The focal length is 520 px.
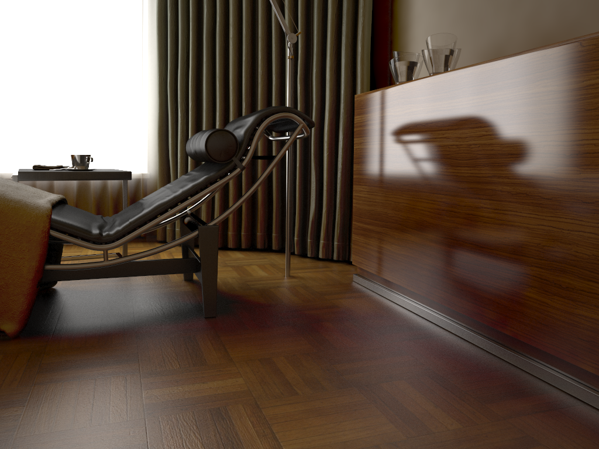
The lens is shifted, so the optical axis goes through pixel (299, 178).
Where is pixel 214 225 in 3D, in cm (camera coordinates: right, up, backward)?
(-31, -18, -190)

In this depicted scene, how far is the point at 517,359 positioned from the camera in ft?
4.85

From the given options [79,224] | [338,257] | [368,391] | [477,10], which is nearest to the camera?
[368,391]

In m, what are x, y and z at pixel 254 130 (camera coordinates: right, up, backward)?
(-0.17, 0.19, -2.00)

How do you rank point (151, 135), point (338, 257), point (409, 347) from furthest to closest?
point (151, 135)
point (338, 257)
point (409, 347)

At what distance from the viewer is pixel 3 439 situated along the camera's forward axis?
107 cm

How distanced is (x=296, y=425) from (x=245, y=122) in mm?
1203

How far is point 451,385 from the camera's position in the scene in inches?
53.3

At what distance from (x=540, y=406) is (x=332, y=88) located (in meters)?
2.05

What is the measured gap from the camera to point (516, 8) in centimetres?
207

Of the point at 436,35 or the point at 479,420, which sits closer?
the point at 479,420

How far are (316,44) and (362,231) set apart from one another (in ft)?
3.95

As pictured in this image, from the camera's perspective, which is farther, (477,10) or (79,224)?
(477,10)

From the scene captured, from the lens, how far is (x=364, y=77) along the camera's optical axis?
2.87 m

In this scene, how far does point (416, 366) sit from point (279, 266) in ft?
4.69

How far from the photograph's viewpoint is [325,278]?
2.56 m

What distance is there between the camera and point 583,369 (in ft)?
4.23

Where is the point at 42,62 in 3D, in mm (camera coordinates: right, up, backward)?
(-1662, 747, -3348)

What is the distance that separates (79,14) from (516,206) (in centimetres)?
309

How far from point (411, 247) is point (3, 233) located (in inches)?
56.2

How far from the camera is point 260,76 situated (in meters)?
3.20

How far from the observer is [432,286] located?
6.09 ft

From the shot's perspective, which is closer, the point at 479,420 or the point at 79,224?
the point at 479,420
